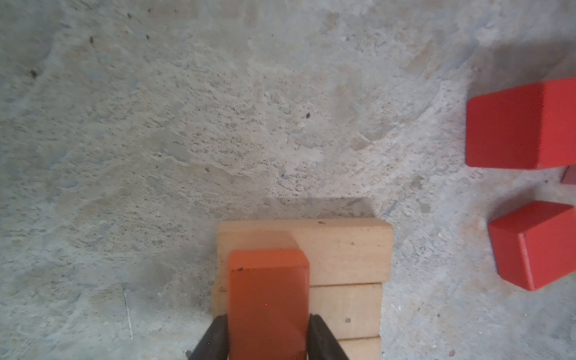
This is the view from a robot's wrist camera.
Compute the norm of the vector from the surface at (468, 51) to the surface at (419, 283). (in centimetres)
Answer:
10.4
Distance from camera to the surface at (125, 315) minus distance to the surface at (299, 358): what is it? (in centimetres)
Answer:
2.0
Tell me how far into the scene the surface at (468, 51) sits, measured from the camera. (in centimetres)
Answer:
11.4
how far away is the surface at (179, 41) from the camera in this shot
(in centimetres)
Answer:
9.3
